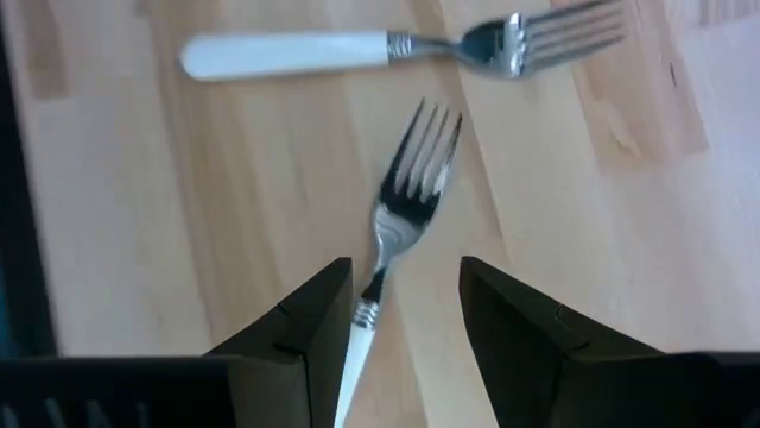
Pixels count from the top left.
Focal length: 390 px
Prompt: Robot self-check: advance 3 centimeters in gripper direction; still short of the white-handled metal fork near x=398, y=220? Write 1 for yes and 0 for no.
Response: 1

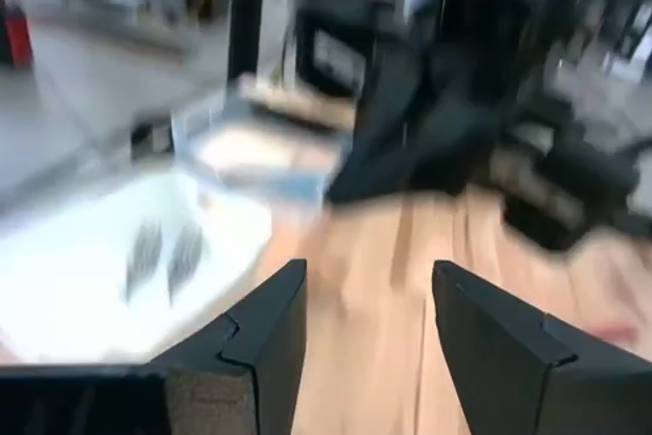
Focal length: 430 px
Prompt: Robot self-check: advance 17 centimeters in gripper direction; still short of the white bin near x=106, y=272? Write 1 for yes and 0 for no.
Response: 1

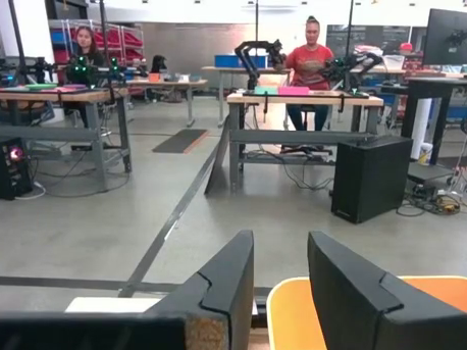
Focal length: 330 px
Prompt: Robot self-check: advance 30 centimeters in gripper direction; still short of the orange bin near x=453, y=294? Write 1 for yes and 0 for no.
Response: 0

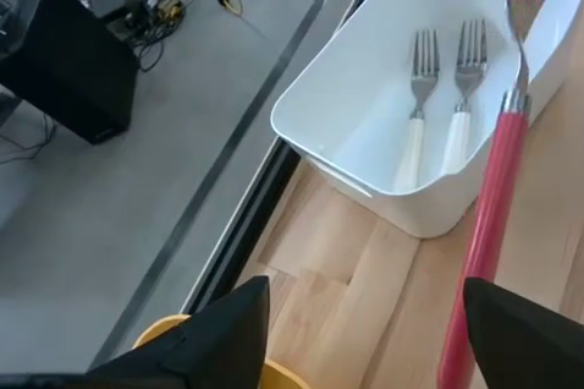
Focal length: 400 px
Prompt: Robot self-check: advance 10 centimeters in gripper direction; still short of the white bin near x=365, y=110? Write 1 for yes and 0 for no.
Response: 1

